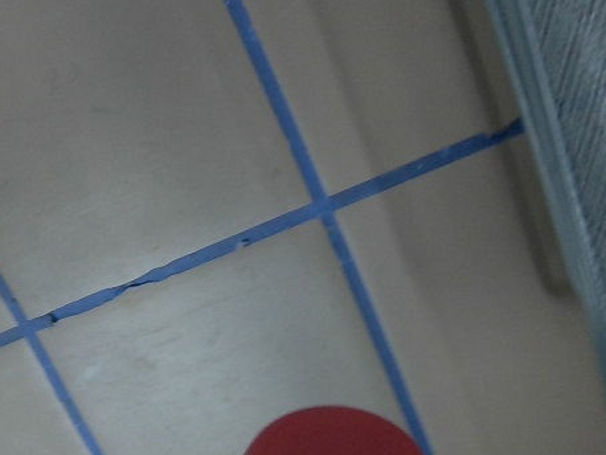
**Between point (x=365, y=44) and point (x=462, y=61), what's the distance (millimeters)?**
About 57 mm.

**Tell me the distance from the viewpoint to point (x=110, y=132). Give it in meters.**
That's 0.400 m.

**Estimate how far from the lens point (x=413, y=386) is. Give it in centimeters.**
Somewhere near 42.3 cm.

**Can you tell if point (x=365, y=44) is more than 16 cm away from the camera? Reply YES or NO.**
YES

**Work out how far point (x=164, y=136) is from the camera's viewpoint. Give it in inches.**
Its depth is about 15.6 in.

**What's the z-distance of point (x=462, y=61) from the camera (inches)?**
14.4 in or so.

